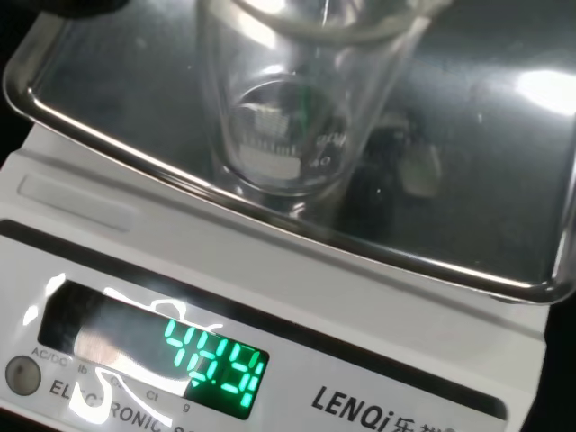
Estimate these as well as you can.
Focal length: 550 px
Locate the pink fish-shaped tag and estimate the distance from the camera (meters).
not in frame
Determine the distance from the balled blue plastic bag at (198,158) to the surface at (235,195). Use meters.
no balled blue plastic bag visible
